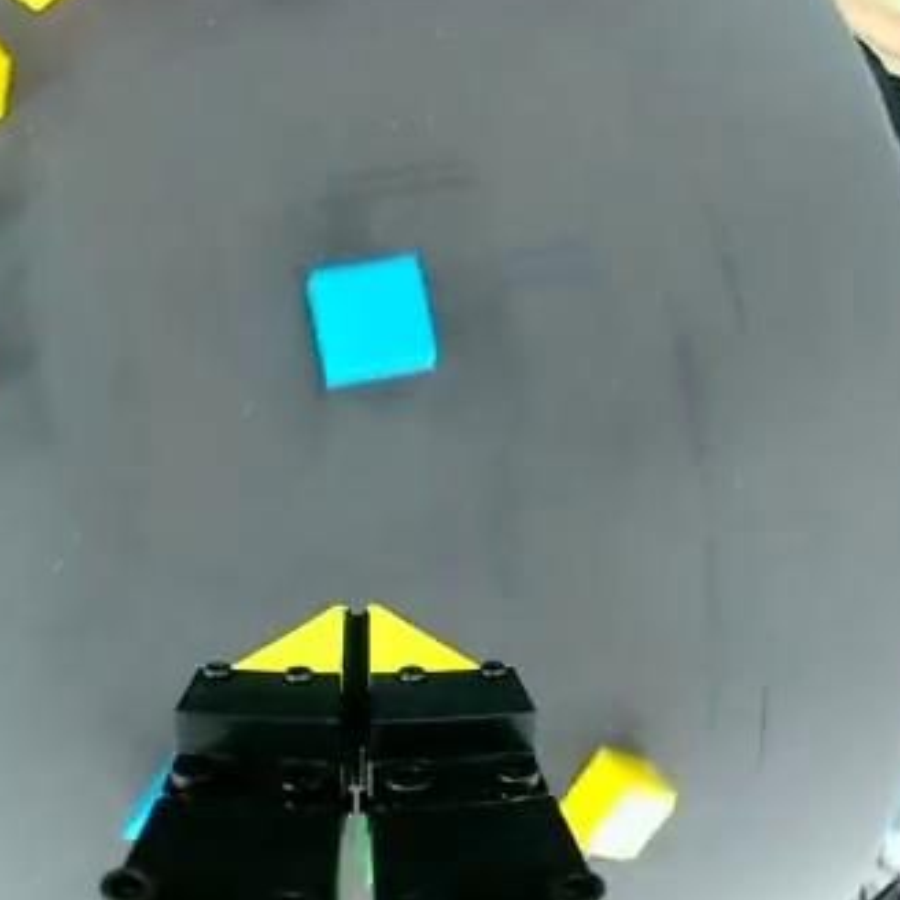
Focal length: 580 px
Before I do anything, I need to know how wide the small bright-blue cube at pixel column 369, row 305 is.
A: 3.1 centimeters B: 1.4 centimeters C: 0.6 centimeters D: 6.8 centimeters
A
depth of the small bright-blue cube at pixel column 369, row 305
A: 4.5 centimeters B: 15.4 centimeters C: 8.4 centimeters
B
